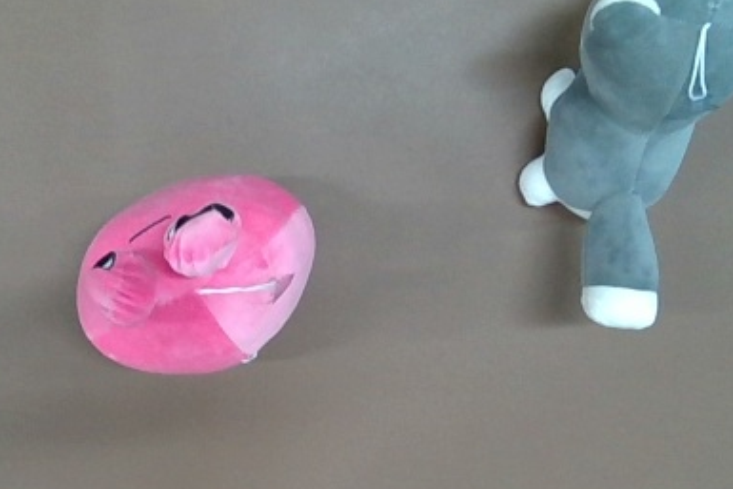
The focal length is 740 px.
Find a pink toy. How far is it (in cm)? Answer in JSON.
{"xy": [195, 276], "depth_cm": 46.2}
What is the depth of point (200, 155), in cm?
62.3
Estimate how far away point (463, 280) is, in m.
0.640
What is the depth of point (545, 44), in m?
0.599
